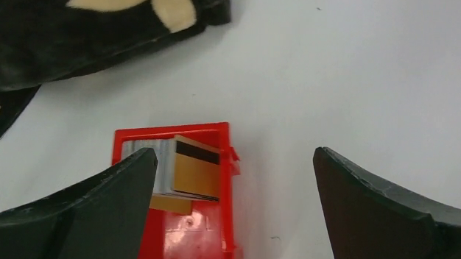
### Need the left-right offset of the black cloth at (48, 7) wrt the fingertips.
0.184 metres left

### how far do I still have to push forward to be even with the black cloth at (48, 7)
0.199 metres

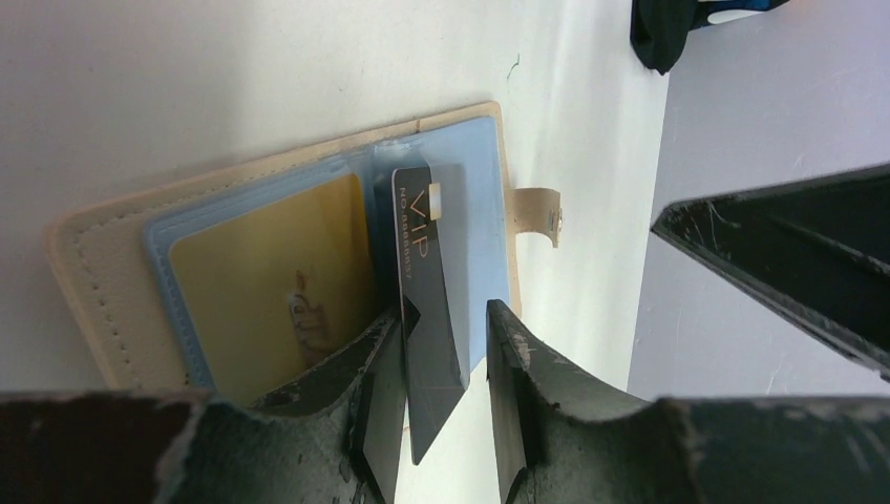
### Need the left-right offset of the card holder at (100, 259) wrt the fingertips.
0.062 metres left

